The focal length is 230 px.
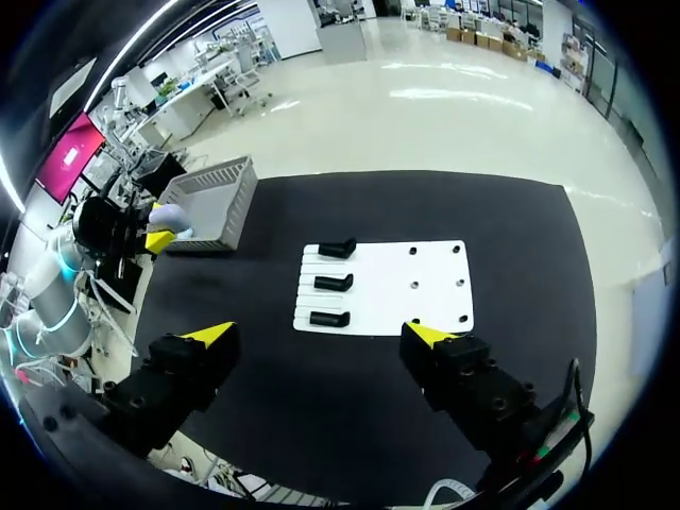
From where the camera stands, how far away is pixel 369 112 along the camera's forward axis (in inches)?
71.13

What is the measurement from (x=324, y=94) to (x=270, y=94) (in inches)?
37.67

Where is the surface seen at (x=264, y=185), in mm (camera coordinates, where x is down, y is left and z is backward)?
(-160, 162, -544)

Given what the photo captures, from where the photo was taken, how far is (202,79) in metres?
2.250

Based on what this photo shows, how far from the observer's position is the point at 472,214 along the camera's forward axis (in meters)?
0.372

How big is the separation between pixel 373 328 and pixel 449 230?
226 millimetres

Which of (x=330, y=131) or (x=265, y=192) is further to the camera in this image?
(x=330, y=131)

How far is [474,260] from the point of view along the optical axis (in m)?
0.333

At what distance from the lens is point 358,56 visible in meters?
2.621

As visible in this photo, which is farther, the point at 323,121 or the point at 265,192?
the point at 323,121

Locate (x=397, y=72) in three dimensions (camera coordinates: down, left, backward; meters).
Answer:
(-2.278, -0.913, -2.151)

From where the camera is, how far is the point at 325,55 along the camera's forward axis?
110.97 inches

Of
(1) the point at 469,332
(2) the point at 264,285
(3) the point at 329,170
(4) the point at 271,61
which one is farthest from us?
(4) the point at 271,61

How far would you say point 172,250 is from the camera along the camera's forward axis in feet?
1.710

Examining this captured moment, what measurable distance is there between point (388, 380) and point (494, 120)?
2.264 meters

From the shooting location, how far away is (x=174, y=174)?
1643mm

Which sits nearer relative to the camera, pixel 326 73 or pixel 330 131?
pixel 330 131

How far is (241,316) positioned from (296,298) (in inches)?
4.63

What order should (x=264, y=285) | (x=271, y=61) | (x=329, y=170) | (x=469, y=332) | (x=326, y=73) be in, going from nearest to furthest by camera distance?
(x=469, y=332) < (x=264, y=285) < (x=329, y=170) < (x=326, y=73) < (x=271, y=61)

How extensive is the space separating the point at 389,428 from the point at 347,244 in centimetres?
31.1

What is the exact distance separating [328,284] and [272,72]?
459.2 cm

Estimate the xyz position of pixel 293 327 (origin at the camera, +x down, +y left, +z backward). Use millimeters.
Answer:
(134, 57, -361)

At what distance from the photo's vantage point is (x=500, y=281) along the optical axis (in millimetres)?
303
